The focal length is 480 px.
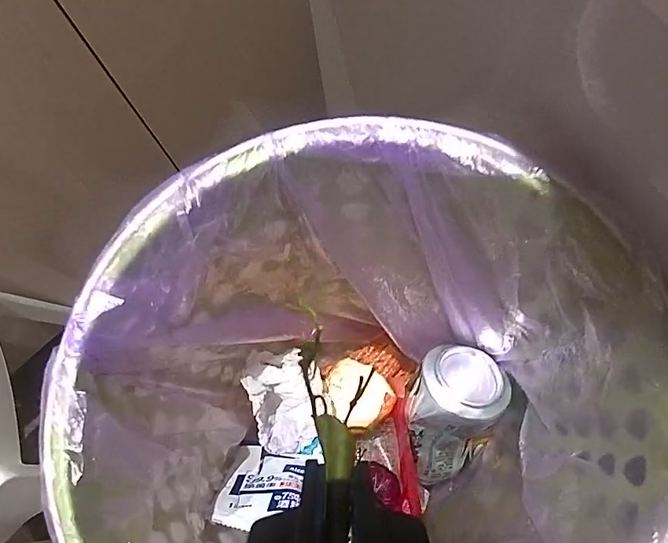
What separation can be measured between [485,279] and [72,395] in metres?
0.200

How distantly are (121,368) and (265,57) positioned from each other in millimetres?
407

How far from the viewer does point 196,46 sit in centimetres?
42.5

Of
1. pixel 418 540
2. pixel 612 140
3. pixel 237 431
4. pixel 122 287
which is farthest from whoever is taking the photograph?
pixel 237 431

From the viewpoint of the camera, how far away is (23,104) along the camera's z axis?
34.5 cm

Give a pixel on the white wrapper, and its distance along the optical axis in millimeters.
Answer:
(257, 482), 302 millimeters

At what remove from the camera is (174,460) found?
23.0 centimetres

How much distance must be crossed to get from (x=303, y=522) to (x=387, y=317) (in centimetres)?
21.2

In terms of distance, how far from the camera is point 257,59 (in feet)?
1.590

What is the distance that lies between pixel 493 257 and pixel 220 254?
12.7 centimetres

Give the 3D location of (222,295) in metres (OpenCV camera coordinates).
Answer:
(-0.053, 0.010, 0.229)

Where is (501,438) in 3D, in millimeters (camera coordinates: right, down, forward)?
(115, 110, 300)

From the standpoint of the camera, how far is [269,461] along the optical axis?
336 mm

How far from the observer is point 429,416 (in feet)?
1.008

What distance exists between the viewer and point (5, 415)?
0.345m

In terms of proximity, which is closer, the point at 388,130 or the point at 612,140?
the point at 612,140

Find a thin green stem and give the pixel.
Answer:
(332, 447)

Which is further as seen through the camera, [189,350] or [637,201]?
[189,350]

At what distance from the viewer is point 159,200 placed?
0.612 ft
